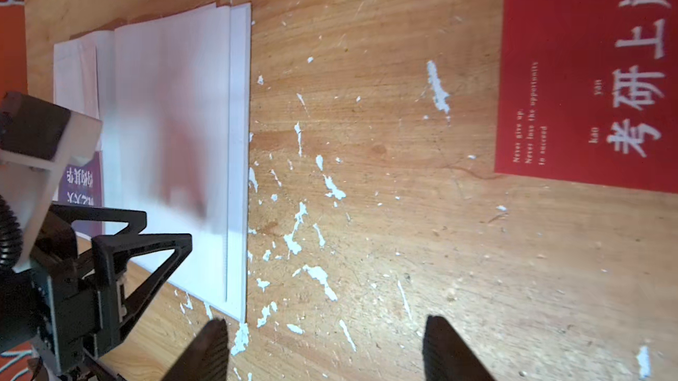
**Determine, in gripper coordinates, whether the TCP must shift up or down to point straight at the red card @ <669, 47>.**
Up.

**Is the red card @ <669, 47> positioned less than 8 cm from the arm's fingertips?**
No.

